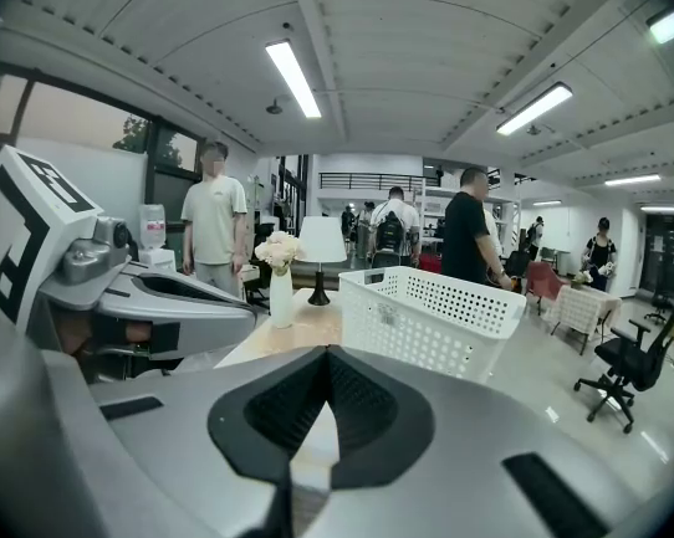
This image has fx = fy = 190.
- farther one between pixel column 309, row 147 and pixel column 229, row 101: Pixel column 309, row 147.
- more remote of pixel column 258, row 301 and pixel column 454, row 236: Pixel column 258, row 301.
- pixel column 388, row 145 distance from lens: 10.1 feet.
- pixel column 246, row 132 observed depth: 9.3 feet.
